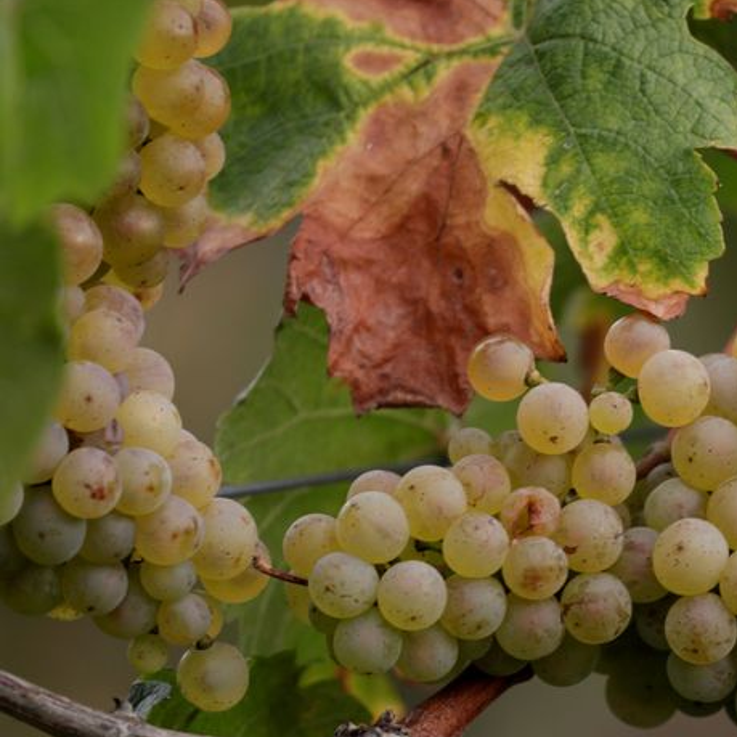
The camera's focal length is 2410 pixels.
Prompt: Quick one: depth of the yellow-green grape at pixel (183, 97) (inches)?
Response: 15.5 inches from the camera.

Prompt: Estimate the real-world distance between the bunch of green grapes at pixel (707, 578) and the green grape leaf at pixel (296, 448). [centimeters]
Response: Somewhere around 14.1 centimeters.

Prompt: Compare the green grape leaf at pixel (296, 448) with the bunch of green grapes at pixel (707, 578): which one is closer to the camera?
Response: Should be the bunch of green grapes.

